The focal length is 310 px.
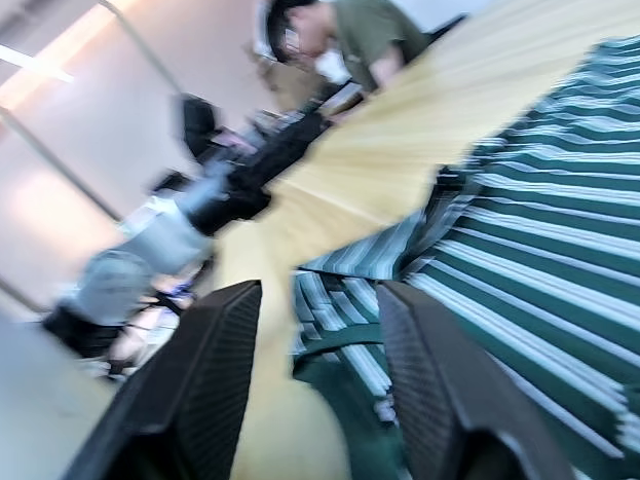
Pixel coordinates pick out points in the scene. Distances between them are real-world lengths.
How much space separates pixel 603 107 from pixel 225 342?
0.320m

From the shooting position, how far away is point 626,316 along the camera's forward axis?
0.130 m

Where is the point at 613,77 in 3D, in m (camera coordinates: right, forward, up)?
(0.247, 0.264, 0.136)

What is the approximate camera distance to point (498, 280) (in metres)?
0.182

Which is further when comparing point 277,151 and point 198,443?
point 277,151

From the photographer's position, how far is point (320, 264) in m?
0.294

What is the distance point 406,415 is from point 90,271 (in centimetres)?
29.7

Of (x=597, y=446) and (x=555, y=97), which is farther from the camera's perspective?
(x=555, y=97)

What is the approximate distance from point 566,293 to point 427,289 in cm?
7.4

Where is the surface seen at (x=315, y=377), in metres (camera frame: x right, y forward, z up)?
(-0.003, 0.207, -0.094)

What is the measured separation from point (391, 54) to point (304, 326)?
99.5cm

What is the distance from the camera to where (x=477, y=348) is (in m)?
0.065

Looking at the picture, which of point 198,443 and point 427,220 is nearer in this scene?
point 198,443

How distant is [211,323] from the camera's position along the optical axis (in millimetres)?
70

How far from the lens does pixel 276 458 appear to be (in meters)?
0.187

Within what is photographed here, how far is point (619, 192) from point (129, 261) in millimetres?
357

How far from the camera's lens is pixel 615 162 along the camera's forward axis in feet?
0.638

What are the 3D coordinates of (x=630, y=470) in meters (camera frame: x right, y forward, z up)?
(0.103, 0.094, -0.076)

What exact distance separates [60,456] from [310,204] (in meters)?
0.438

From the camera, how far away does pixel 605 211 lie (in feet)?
0.571

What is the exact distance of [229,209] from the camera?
10.73 inches

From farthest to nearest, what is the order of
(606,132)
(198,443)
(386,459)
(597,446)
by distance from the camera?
1. (606,132)
2. (386,459)
3. (597,446)
4. (198,443)

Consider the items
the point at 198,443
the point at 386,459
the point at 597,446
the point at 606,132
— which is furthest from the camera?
the point at 606,132
